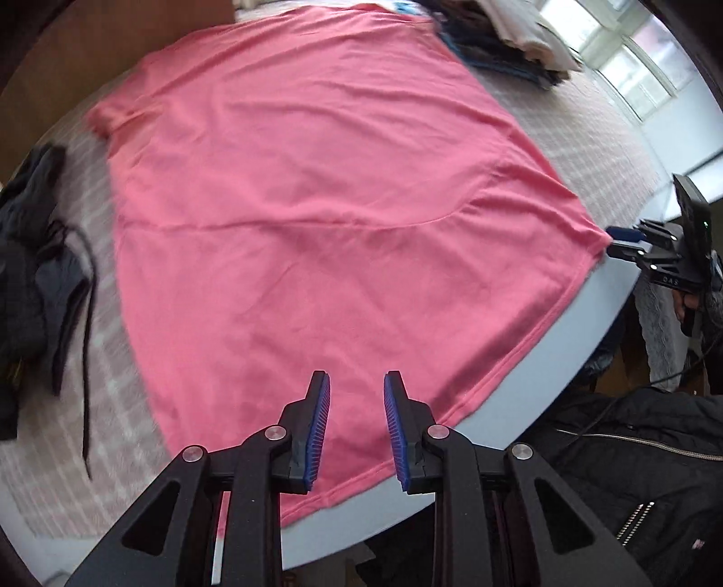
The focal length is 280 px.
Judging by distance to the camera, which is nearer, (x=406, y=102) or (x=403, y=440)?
(x=403, y=440)

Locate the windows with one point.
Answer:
(633, 67)

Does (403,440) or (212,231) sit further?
(212,231)

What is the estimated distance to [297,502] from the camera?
0.16 metres

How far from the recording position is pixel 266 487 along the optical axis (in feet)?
0.18

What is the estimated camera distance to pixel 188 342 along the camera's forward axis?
0.17 metres

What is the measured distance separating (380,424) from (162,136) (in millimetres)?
345

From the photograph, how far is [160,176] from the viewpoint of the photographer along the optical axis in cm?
19.2

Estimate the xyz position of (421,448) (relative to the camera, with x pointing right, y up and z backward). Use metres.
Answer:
(0.019, -0.042, -0.074)

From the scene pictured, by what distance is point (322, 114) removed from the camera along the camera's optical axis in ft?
0.72

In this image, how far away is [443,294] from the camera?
0.622 ft

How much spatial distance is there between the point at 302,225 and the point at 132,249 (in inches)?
6.16

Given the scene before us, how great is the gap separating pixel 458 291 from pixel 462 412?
8.5 centimetres

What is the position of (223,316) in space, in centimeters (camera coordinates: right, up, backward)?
(-9.5, -0.6, -17.9)

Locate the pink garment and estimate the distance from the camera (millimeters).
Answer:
[316,203], 198 millimeters

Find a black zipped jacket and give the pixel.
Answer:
[633, 473]

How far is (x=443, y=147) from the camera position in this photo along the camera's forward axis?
217 mm

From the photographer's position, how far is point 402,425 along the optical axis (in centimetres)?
8.3

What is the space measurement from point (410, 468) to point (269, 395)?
0.13m

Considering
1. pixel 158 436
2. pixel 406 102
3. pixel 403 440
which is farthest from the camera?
pixel 406 102
